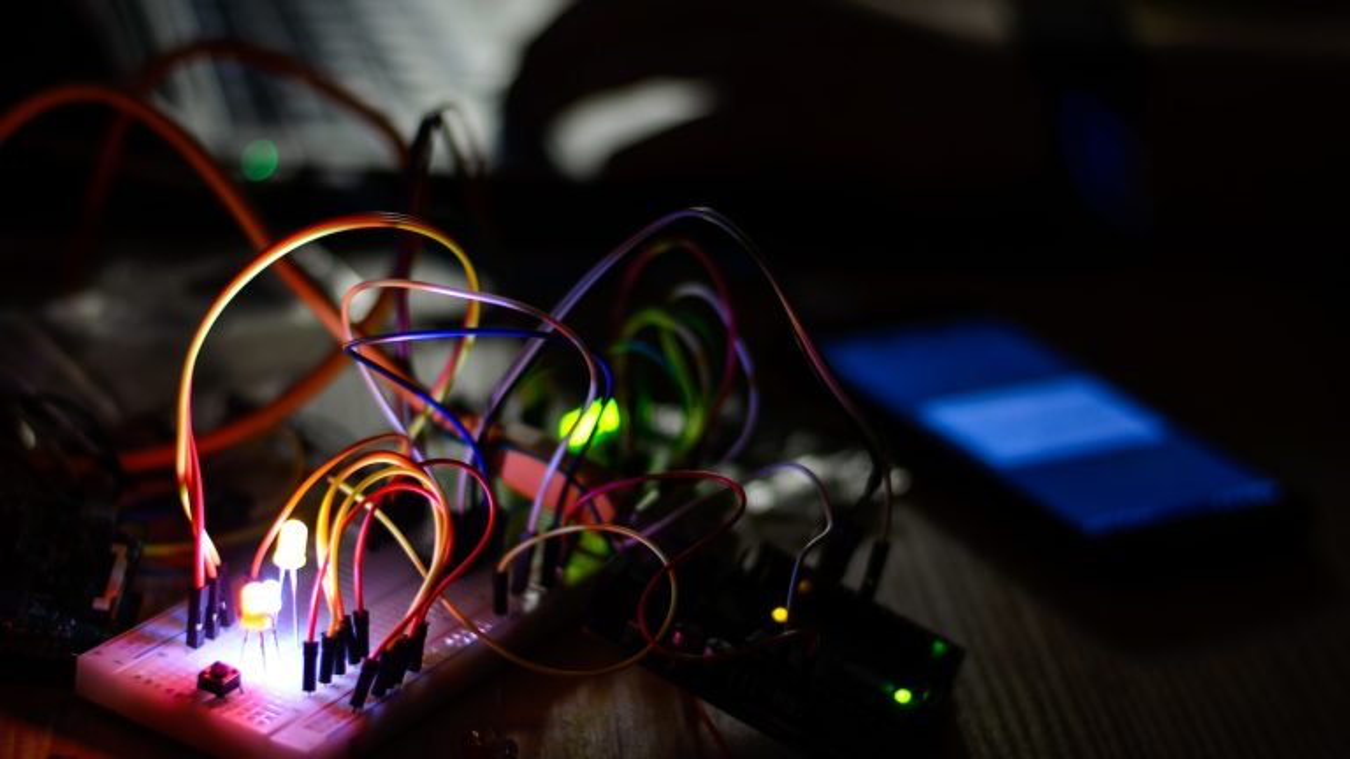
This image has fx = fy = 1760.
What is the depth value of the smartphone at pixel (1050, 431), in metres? 0.489 metres
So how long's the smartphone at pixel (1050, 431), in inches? 5.3 inches
